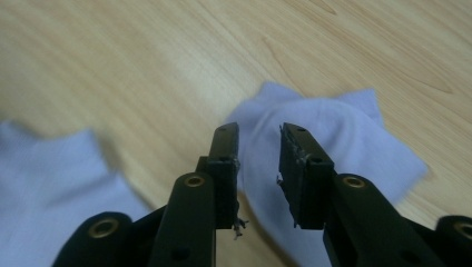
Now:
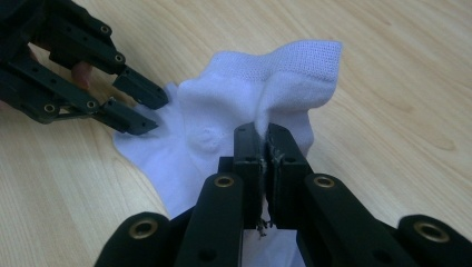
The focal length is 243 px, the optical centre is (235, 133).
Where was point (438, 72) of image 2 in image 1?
[399, 72]
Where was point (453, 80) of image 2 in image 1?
[418, 81]
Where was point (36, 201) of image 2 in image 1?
out of view
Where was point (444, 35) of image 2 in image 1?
[399, 22]
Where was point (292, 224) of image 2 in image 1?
on the gripper
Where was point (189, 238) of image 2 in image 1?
on the gripper
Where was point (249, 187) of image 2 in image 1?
on the gripper
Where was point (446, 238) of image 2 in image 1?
on the gripper
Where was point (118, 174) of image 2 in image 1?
out of view
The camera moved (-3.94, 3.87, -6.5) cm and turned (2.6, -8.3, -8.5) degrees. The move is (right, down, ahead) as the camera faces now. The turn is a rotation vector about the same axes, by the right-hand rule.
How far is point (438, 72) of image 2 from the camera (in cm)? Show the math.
Match in image 1: (399, 72)
Lens distortion: small
With the camera's turn undone = (399, 72) rotated by (-2.6, 8.3, 8.5) degrees = (462, 107)
Parallax in y = 107 - 72 = 35 px
Pixels from centre = 107 - 133 = -26 px
Depth = (focal length × move down - pixels from centre × move ahead) / parallax = (243 × 3.87 - (-26) × (-6.5)) / 35 = (940.41 - 169) / 35 = 771.41 / 35 = 22.0 cm
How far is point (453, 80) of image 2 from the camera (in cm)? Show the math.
Match in image 1: (418, 81)
Lens distortion: small
With the camera's turn undone = (418, 81) rotated by (-2.6, 8.3, 8.5) degrees = (485, 120)
Parallax in y = 120 - 80 = 40 px
Pixels from centre = 120 - 133 = -13 px
Depth = (focal length × move down - pixels from centre × move ahead) / parallax = (243 × 3.87 - (-13) × (-6.5)) / 40 = (940.41 - 84.5) / 40 = 855.91 / 40 = 21.4 cm
